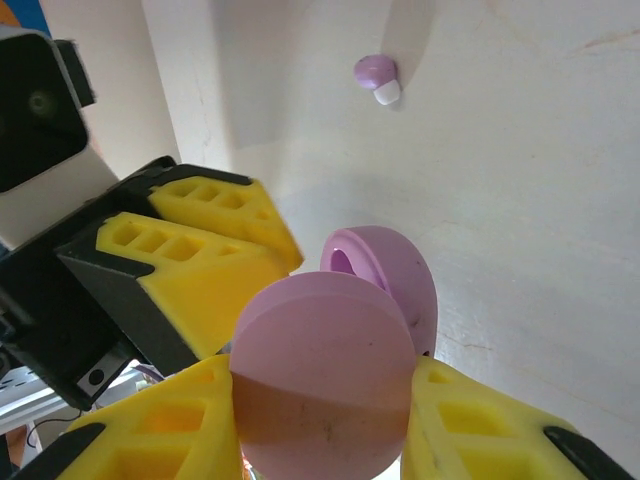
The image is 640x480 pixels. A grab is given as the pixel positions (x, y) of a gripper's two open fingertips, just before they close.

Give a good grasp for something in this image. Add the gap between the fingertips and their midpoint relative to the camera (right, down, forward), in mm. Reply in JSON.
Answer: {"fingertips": [[372, 106], [402, 38]], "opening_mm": 38, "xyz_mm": [33, -79, 188]}

